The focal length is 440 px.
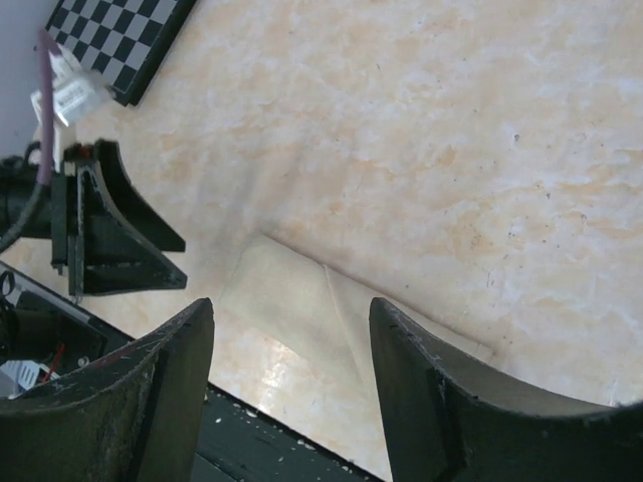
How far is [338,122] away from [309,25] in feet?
0.44

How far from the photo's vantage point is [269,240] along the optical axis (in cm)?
44.9

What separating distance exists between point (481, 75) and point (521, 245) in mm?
158

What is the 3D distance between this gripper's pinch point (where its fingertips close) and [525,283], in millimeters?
255

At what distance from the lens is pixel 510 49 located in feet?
1.27

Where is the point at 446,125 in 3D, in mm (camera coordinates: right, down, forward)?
(112, -104, 396)

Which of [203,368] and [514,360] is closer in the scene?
[203,368]

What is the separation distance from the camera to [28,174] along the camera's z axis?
30.9 cm

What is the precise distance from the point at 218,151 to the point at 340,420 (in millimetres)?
324

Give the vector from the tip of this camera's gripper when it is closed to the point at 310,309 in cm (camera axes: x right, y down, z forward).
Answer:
(0.0, 4.4, 26.4)

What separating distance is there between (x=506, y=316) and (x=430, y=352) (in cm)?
27.5

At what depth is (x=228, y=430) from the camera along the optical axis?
420 millimetres

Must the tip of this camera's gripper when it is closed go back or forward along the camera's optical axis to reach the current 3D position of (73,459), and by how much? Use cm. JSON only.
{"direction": "back", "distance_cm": 9.5}

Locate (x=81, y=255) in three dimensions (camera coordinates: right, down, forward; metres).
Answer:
(-0.169, 0.010, 0.298)

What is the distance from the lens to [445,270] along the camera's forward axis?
0.37 meters

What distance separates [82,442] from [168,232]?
1.249ft

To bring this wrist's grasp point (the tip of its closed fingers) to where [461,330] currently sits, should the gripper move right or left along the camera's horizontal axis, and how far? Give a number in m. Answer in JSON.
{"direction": "right", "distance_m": 0.123}

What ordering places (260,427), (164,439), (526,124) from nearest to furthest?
(164,439) < (526,124) < (260,427)

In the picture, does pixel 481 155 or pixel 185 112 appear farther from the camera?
pixel 185 112

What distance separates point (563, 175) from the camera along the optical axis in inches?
13.62

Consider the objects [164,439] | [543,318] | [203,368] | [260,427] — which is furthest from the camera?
[260,427]

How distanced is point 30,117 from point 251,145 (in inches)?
20.33

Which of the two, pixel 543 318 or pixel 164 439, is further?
pixel 543 318

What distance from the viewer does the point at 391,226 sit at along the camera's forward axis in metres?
0.40

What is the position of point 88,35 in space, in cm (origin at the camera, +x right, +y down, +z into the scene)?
(-36.0, -31.8, 65.4)

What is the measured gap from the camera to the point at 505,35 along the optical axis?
0.39 m

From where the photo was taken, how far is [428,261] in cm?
37.6
